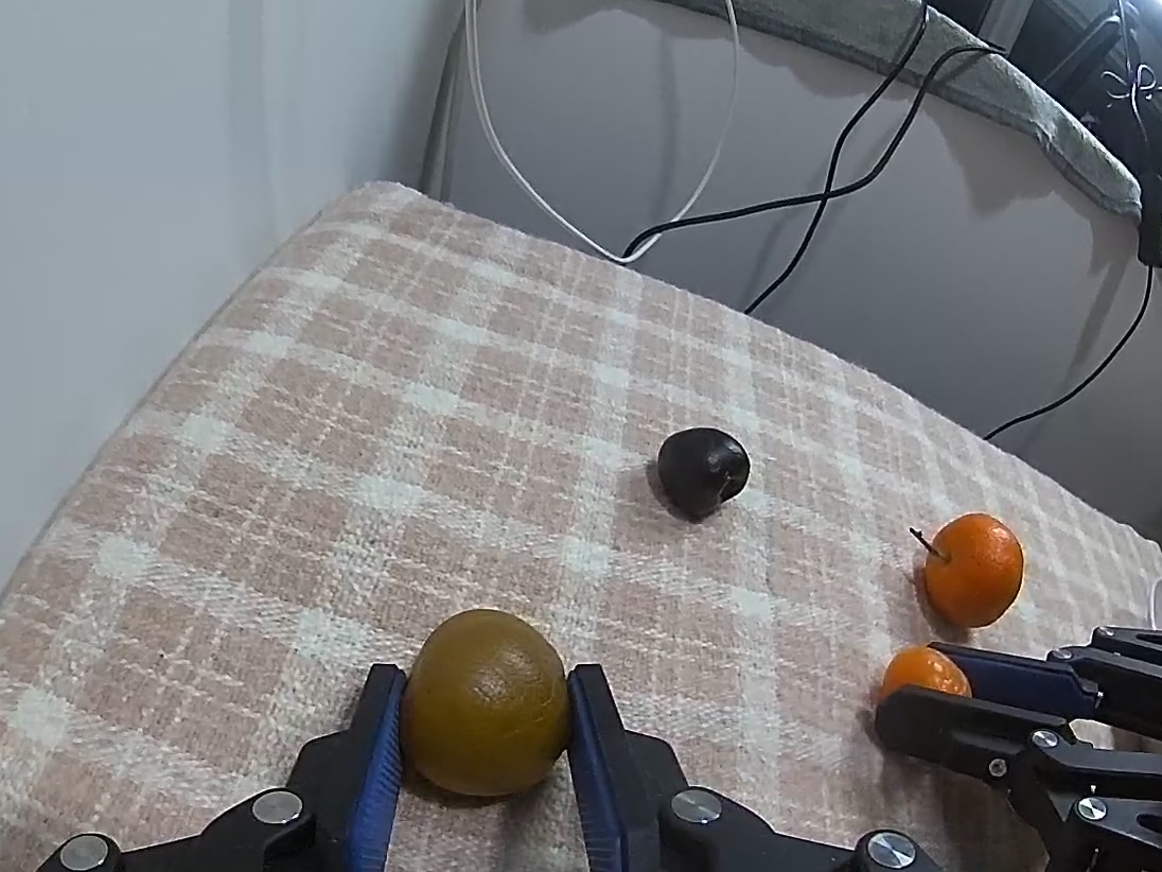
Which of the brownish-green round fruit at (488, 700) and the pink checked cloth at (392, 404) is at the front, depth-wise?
The brownish-green round fruit.
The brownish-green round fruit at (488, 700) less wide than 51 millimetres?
Yep.
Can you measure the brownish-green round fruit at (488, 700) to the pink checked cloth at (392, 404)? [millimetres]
97 millimetres.
